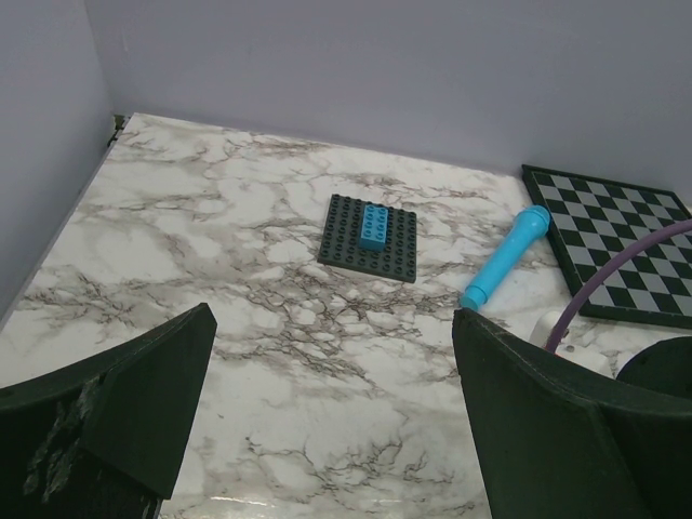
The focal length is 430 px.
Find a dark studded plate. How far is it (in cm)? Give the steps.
Pixel: (340, 251)
Opposite edges: (325, 228), (415, 248)
Apparent size = √((415 − 325)² + (248 − 228)²) = 92 px
Physical size ≈ 12.6 cm
Distance from the camera = focal length × physical size / apparent size = 430 × 12.6 / 92 = 58.9 cm
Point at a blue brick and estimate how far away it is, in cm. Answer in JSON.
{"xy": [373, 231], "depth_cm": 54.9}
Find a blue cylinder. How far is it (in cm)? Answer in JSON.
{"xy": [532, 222], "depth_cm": 61.3}
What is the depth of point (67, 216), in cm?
51.7
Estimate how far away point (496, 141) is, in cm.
71.8
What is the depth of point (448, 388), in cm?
45.9
